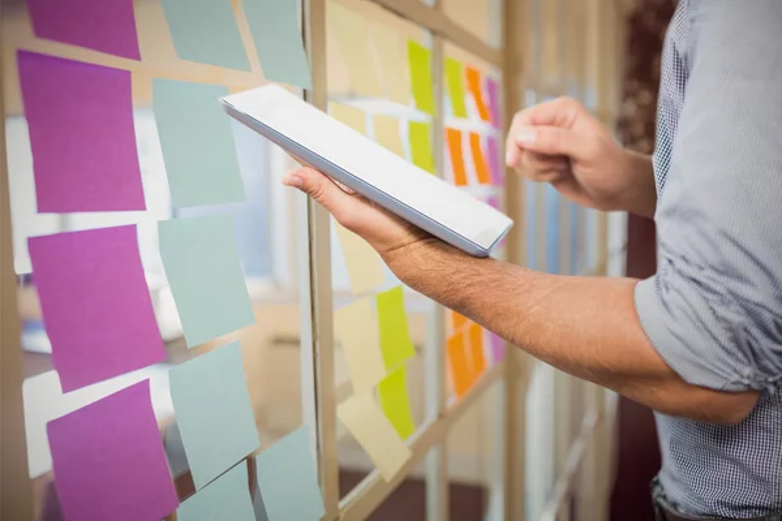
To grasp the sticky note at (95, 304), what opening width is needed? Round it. 8 cm
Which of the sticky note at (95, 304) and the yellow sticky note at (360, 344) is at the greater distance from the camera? the yellow sticky note
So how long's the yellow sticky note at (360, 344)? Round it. 8 cm
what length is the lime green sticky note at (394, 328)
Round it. 7 cm
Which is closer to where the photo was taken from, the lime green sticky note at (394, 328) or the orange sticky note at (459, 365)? the lime green sticky note
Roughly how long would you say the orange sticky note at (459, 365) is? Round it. 7 cm
